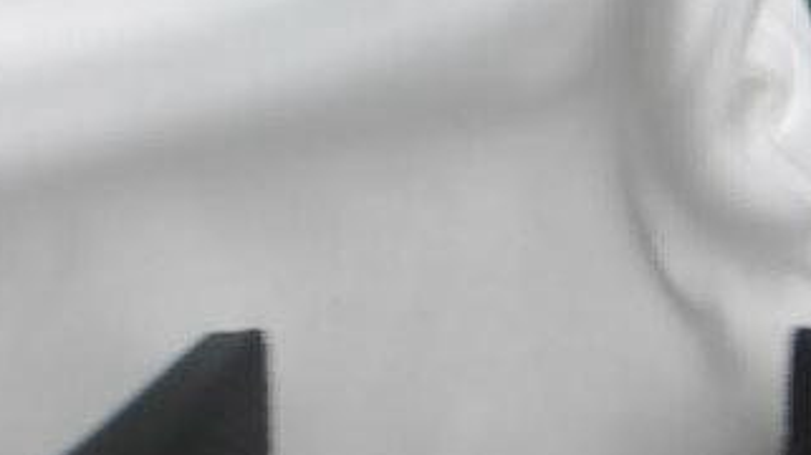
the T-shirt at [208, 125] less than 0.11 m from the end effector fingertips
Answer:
yes
